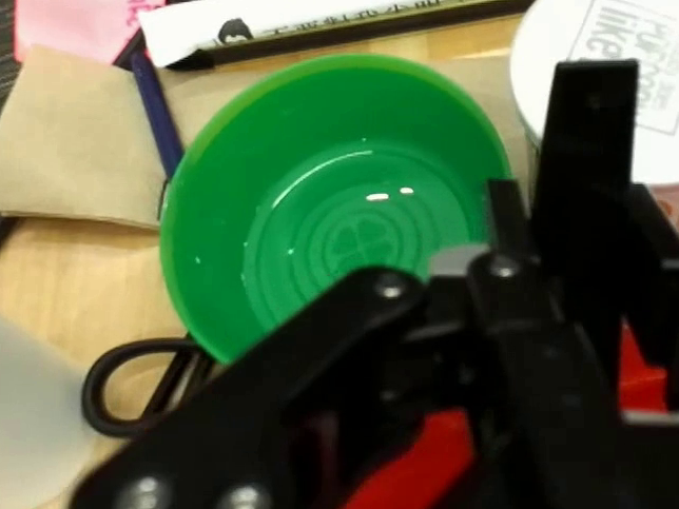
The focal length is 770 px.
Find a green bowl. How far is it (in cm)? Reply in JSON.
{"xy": [340, 163], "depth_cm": 30.8}
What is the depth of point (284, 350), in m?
0.10
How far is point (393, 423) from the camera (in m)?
0.12
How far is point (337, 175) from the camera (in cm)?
30.7
